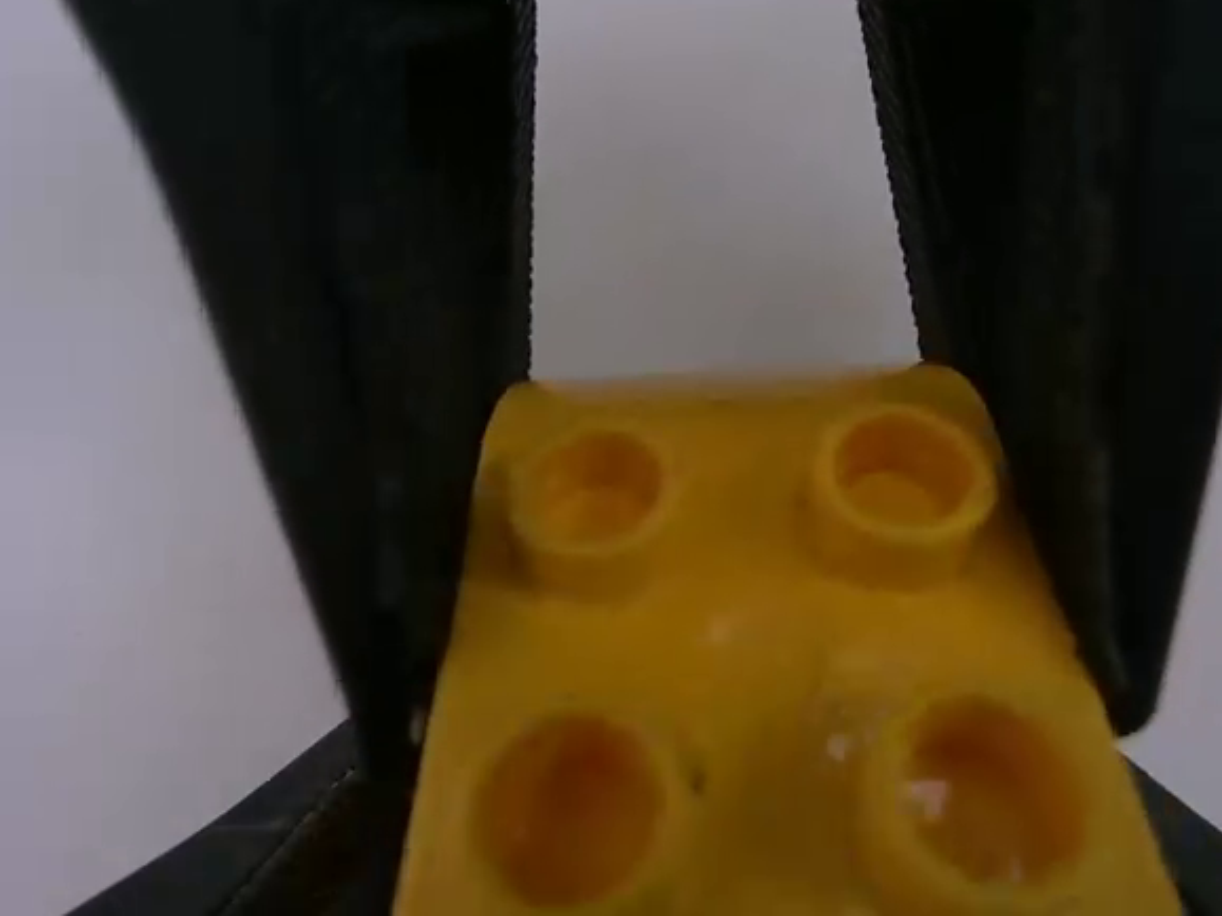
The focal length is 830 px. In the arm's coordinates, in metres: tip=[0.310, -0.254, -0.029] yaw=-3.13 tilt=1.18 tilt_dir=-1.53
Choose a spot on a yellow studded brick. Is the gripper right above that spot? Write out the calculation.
Yellow studded brick: at (739, 634)
Where the gripper would land: (697, 716)
Offset right in the image: about 0.006 m
Offset up in the image: about -0.014 m (as if seen from straight overhead; perspective puts the point's pixel above the landing spot)
Image right, in the arm's axes = (cos(yaw), sin(yaw)) = (cos(-3.13), sin(-3.13)) = (-1.000, -0.012)
Image up, in the arm's axes = (-sin(yaw), cos(yaw)) = (0.012, -1.000)
Move = offset right * image right + offset up * image up = 0.006 * (-1.000, -0.012) + (-0.014) * (0.012, -1.000) = (-0.006, 0.014) m
Goal = tip + move = (0.310, -0.254) + (-0.006, 0.014) = (0.304, -0.240) m
Length of the move = sqrt((-0.006)^2 + 0.014^2) = 0.015 m
Lined up (within 0.02 m)? 0.015 < 0.02, so yes
